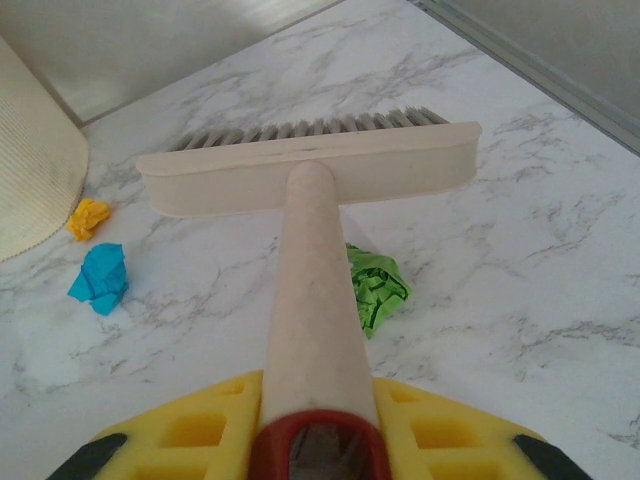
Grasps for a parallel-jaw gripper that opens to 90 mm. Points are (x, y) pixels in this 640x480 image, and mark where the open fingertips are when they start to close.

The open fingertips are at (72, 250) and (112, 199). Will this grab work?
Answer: Yes

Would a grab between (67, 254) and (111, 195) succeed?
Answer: Yes

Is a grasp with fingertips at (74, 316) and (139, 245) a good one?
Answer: Yes

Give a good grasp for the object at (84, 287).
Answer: [[75, 312], [142, 251]]

